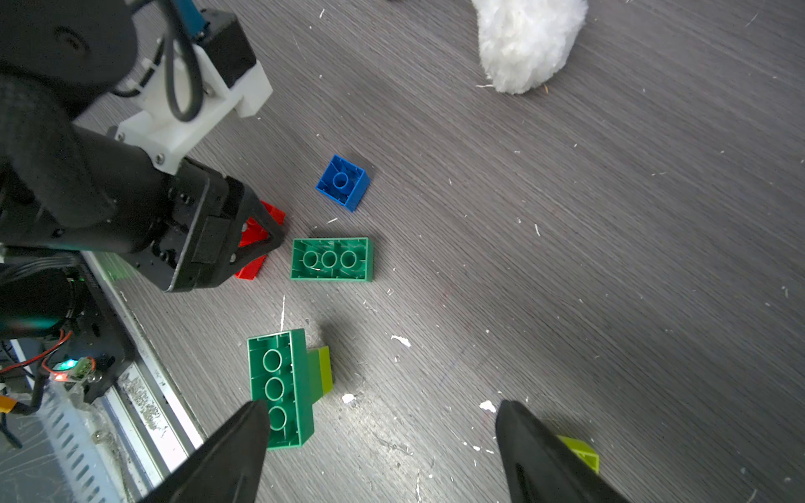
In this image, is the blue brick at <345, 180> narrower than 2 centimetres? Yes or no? No
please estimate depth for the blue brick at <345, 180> 238 millimetres
